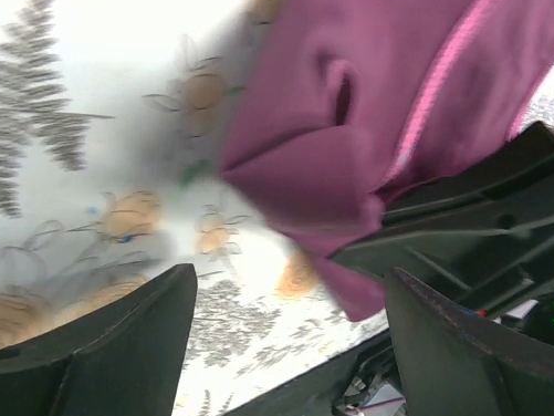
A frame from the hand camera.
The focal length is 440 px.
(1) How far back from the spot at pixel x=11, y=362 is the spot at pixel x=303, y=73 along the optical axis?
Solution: It's 0.051m farther away.
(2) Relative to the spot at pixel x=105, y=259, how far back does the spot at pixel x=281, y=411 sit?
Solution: Just about 0.193m.
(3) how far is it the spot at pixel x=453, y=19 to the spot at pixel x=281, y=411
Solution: About 0.291m, straight-line.
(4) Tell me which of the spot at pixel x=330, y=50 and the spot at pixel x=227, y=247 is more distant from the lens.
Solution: I'd go with the spot at pixel x=227, y=247.
